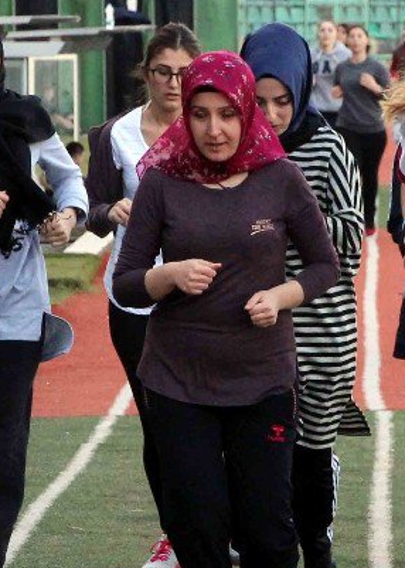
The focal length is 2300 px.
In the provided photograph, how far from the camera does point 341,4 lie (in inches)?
1890

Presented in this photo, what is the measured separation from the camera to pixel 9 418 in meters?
6.79

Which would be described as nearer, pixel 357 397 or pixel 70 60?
pixel 357 397

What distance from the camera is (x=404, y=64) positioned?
67.6 ft

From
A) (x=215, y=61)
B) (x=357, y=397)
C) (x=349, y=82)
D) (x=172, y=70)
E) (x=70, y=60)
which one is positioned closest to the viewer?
(x=215, y=61)

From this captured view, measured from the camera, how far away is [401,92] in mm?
6263

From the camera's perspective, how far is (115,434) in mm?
11421

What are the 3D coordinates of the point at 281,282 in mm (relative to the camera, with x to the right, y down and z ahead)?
(208, -4, 6098)

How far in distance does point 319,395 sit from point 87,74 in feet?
74.9

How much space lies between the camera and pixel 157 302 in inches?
239

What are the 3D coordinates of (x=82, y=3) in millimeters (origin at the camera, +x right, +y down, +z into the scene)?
(-1611, -3775, 30890)

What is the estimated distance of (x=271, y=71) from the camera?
6.58m

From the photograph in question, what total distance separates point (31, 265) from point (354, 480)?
3247 mm

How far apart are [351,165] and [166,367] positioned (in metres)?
1.10

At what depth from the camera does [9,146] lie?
22.3 ft

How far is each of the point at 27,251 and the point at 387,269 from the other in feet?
39.9

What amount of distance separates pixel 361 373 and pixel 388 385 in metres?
0.48

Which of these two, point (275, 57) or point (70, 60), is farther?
point (70, 60)

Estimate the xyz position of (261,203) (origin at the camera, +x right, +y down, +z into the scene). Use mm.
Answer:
(155, -212, 6050)

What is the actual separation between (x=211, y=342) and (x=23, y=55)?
1143cm

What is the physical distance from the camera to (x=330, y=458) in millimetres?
7058

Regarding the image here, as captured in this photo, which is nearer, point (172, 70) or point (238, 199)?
point (238, 199)

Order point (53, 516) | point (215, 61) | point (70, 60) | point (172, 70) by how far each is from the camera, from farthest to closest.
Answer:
point (70, 60) > point (53, 516) > point (172, 70) > point (215, 61)
